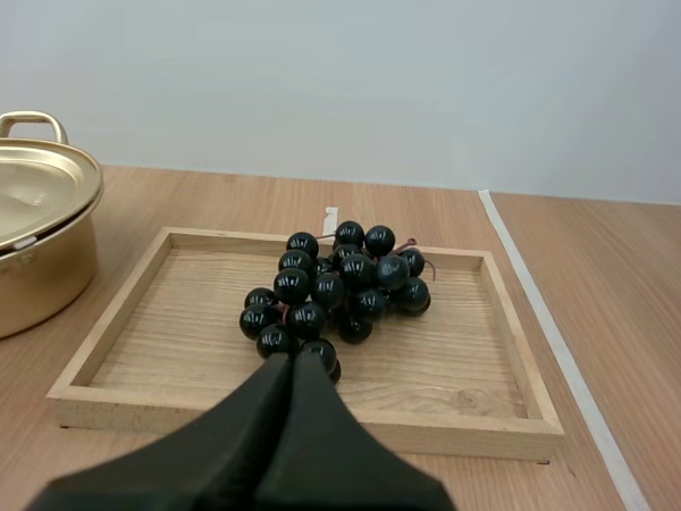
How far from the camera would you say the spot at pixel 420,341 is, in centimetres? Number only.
28.6
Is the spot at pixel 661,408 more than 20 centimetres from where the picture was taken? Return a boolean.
true
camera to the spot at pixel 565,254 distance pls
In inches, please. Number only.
15.4
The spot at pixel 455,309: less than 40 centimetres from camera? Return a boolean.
true
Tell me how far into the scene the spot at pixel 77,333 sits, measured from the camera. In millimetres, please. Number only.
285
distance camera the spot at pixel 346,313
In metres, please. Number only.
0.271
